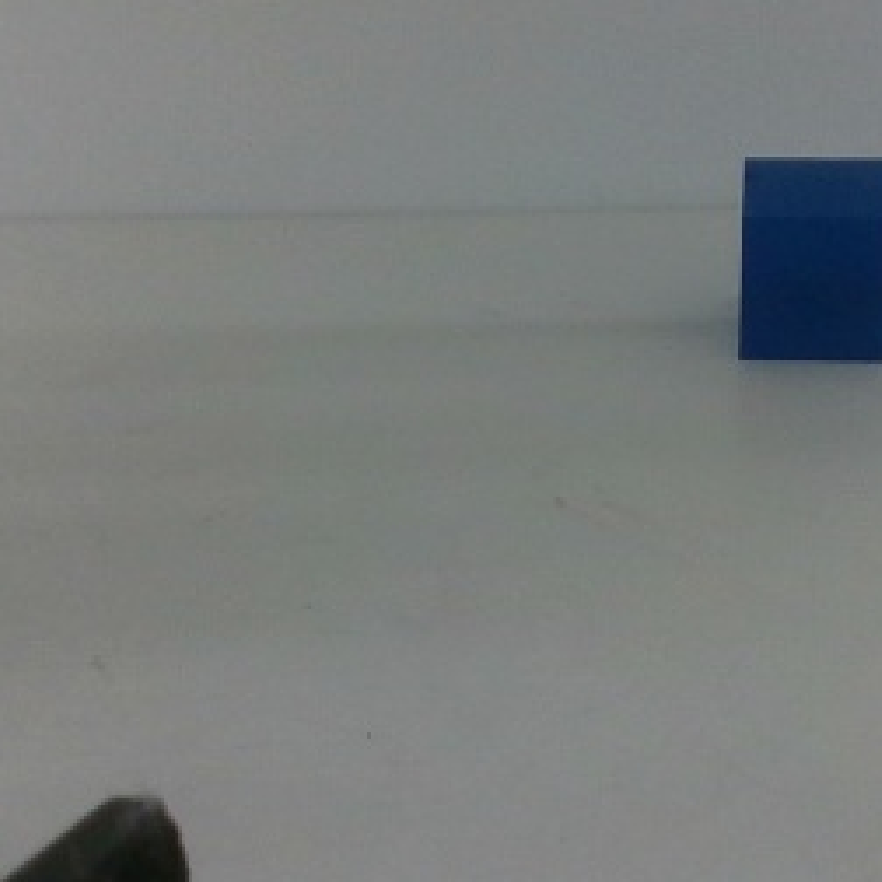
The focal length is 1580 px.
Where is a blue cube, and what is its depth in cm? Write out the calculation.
Position in the image: (820, 260)
Opposite edges: (822, 159), (822, 358)
Size in pixels = 358 - 159 = 199 px
Real size ≈ 6.8 cm
Distance = focal length * real size / size in pixels = 1580 * 6.8 / 199 = 54.0 cm
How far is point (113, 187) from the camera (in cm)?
64.7
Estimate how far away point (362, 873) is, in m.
0.325
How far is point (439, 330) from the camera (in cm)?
55.2
